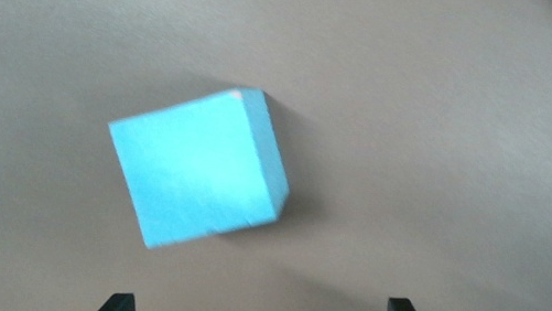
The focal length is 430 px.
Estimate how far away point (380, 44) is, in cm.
22.8
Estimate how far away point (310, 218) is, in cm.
24.5
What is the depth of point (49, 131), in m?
0.251
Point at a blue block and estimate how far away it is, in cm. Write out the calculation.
Pixel: (201, 162)
Edges: (184, 104), (219, 232)
Apparent size = sqrt((219 - 184)**2 + (232 - 104)**2) = 133 px
True size ~ 5.8 cm
Distance from the camera = focal length * true size / apparent size = 430 * 5.8 / 133 = 18.8 cm
